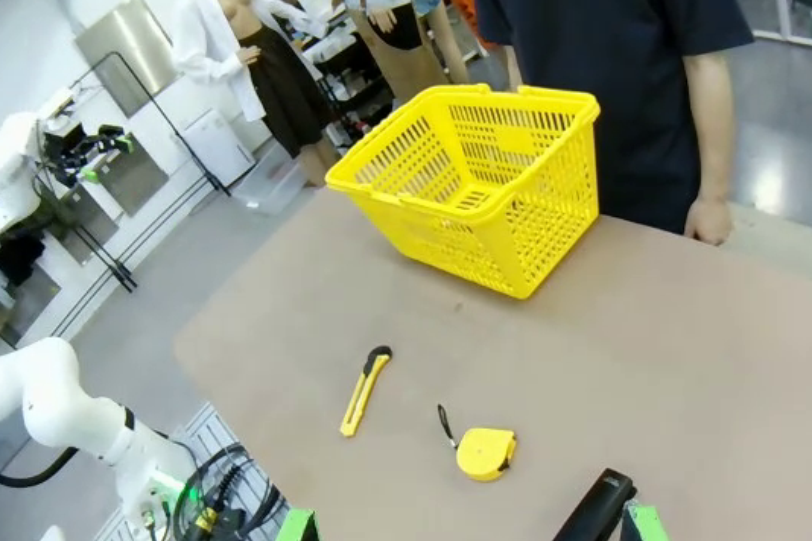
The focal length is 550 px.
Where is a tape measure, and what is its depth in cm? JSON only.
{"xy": [481, 453], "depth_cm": 59.6}
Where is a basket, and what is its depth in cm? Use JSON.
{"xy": [473, 186], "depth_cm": 93.9}
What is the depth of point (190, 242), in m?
3.597
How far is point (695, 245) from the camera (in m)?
0.684
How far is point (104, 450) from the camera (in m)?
0.832
